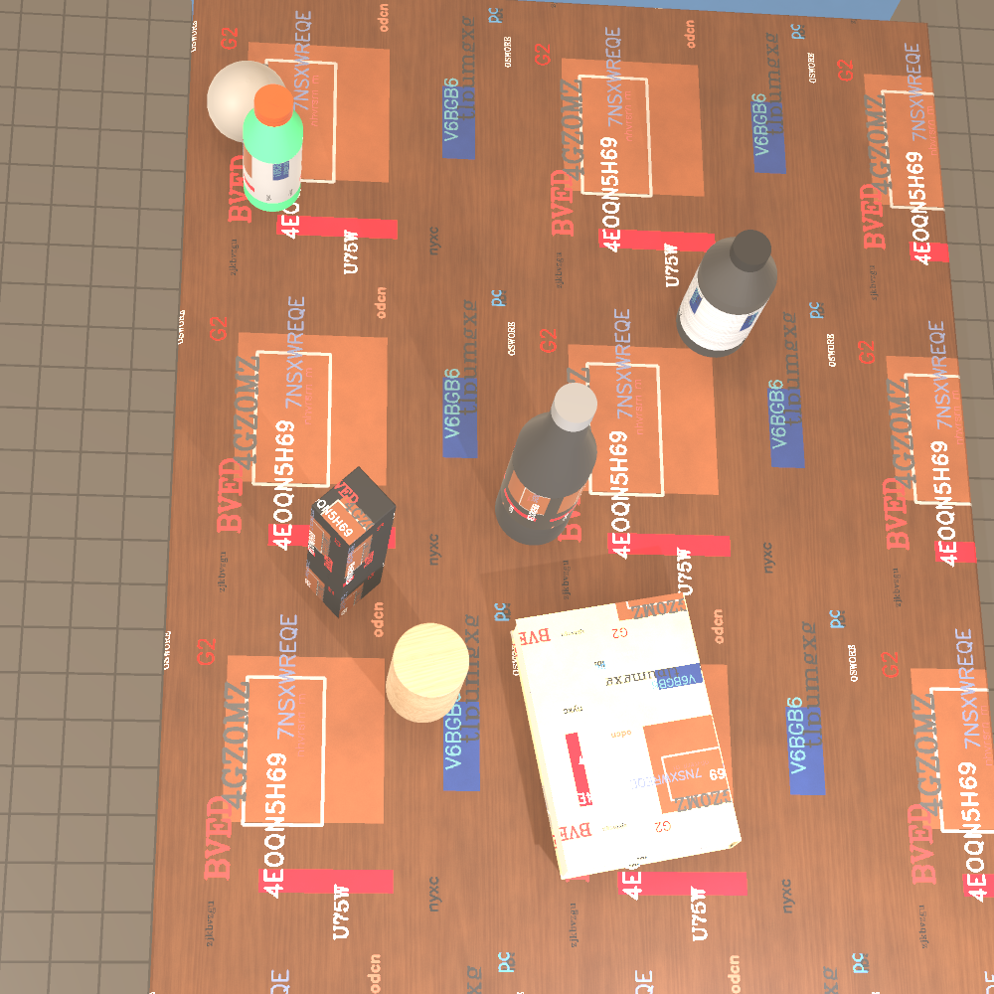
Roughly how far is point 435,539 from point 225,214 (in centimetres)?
32.7

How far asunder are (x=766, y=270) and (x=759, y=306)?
0.109 ft

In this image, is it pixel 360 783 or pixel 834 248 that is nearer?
pixel 360 783

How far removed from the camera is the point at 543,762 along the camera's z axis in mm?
1537

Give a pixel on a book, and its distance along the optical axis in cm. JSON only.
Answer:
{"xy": [623, 736], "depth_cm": 153.3}

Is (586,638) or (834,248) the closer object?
(586,638)

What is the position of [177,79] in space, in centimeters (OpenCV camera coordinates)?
(-40.4, -52.8, 256.8)

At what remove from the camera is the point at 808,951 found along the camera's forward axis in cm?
153.0

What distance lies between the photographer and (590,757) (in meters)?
1.525

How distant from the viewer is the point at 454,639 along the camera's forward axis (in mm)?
1490

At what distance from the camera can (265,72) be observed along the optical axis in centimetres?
165.3

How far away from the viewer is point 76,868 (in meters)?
2.237

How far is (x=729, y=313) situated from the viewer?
160.0cm

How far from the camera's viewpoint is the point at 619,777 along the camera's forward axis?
1522 mm

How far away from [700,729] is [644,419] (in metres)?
0.267

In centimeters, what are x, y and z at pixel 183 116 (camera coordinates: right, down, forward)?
(-39.4, -47.7, 255.2)

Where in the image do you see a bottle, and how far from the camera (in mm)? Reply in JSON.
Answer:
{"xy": [727, 294], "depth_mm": 1582}

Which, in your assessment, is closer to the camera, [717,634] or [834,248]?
[717,634]

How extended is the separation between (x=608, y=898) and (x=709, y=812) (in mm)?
99
